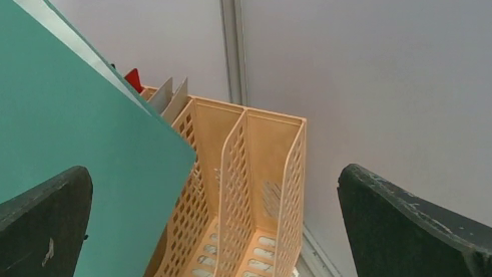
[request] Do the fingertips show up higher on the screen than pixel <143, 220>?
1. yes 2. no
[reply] 1. yes
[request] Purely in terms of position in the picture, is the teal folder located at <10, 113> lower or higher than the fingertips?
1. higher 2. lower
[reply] 1. higher
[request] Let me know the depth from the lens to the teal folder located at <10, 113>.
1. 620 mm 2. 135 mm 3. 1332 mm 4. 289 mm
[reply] 4. 289 mm
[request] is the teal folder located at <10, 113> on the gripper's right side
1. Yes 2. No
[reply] 2. No
